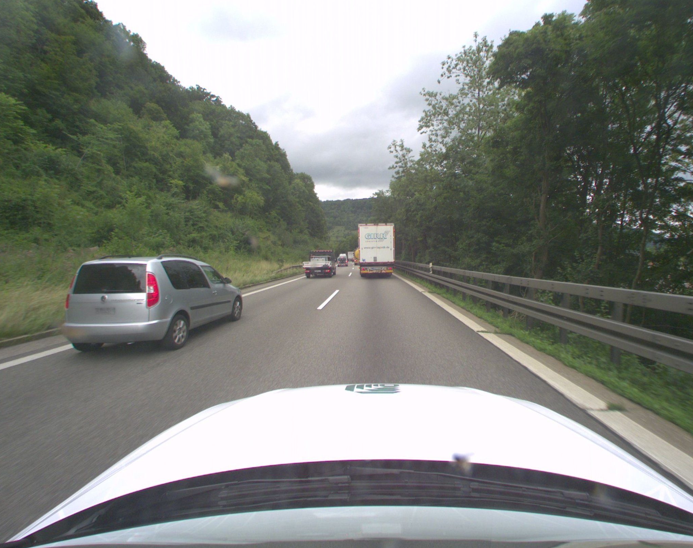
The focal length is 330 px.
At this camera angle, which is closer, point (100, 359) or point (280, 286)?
point (100, 359)

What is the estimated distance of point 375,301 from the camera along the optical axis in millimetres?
11634

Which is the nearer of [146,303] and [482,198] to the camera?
[146,303]

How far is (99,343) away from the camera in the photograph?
4.38 metres

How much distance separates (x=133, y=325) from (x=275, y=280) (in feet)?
61.2

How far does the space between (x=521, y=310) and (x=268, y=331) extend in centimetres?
534

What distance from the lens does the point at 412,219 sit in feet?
148

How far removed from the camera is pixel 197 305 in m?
6.57

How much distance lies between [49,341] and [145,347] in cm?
105

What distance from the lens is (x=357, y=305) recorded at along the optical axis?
1079cm

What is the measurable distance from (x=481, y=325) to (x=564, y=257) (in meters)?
8.65

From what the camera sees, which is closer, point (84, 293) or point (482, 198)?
point (84, 293)

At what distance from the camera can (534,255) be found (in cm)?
1326

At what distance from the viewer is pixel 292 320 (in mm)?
8239

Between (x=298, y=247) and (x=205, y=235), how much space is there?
976 inches

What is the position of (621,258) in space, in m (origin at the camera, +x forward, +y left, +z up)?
(14.52, -12.84, 0.70)

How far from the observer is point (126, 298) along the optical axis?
15.7 feet

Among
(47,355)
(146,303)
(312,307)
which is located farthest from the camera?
(312,307)

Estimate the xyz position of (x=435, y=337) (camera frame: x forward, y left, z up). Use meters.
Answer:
(6.16, -1.69, -1.18)

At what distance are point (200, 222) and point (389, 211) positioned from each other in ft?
117

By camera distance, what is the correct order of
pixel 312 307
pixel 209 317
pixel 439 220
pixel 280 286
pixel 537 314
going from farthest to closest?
pixel 439 220 > pixel 280 286 > pixel 312 307 > pixel 209 317 > pixel 537 314

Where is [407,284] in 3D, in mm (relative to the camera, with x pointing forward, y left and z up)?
(18195, -3466, -551)

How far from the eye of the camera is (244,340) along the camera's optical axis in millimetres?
6389
